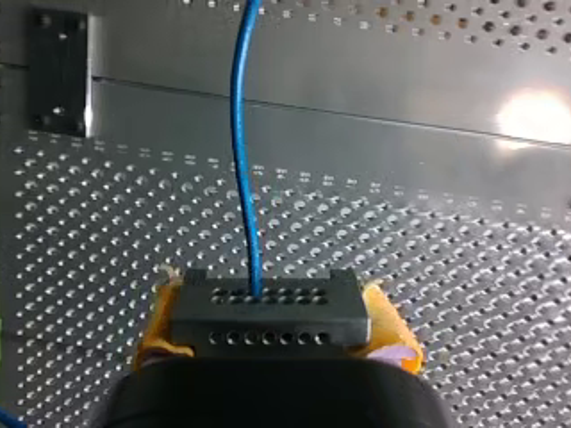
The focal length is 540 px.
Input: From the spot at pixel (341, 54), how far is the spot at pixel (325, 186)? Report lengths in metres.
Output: 0.107 metres
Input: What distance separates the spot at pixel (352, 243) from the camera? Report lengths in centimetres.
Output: 47.1 centimetres
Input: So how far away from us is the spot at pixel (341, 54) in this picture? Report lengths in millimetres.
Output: 431 millimetres
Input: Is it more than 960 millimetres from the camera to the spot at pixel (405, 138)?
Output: No
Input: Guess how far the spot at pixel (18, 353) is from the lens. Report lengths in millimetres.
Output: 522 millimetres
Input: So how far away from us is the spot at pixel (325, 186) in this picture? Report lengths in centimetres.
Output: 46.0 centimetres
